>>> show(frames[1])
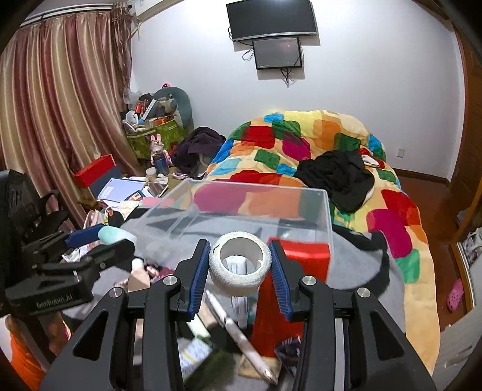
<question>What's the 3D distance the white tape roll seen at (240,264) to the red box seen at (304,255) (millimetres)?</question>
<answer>62</answer>
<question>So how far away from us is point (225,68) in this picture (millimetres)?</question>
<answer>1429</answer>
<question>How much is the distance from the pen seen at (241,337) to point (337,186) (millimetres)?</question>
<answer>570</answer>
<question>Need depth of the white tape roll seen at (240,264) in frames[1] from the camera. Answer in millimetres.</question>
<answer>167</answer>
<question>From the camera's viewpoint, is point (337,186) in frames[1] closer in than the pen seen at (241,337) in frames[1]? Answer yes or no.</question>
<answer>no</answer>
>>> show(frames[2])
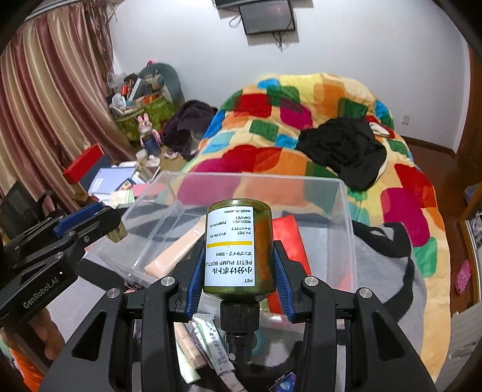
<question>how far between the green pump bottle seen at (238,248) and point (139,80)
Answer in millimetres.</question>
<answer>1963</answer>
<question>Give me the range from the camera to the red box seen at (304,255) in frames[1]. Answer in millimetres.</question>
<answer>134</answer>
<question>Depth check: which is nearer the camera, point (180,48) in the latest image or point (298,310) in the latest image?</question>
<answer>point (298,310) in the latest image</answer>
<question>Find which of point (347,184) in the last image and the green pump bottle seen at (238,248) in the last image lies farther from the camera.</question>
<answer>point (347,184) in the last image</answer>
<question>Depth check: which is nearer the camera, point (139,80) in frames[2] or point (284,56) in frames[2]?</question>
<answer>point (284,56) in frames[2]</answer>
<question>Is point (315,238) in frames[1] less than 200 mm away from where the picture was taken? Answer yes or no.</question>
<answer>no</answer>
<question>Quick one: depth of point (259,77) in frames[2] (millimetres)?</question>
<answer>1338</answer>
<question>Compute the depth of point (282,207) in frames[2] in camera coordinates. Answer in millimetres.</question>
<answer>243</answer>
